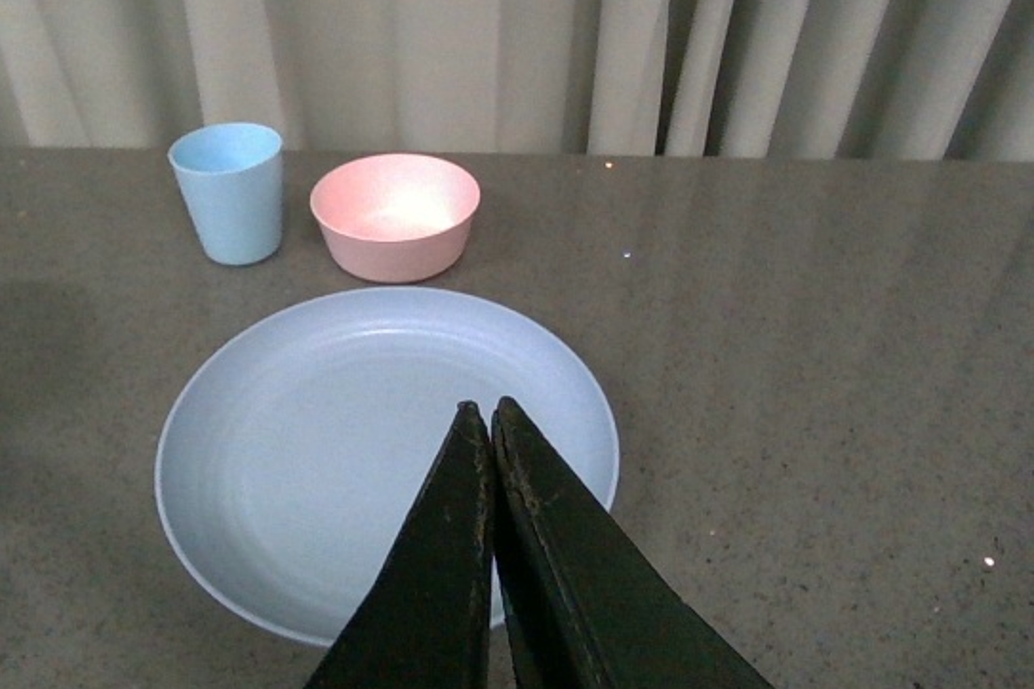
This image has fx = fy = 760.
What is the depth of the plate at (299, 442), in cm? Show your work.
Real size ~ 22.3 cm
Opposite edges: (172, 542), (568, 348)
Size in the image = sqrt((568 - 172)**2 + (542 - 348)**2) = 441 px
Distance from the camera = focal length * real size / size in the image = 760 * 22.3 / 441 = 38.4 cm
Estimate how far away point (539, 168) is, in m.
0.675
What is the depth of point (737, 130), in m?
0.669
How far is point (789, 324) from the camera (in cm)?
48.9
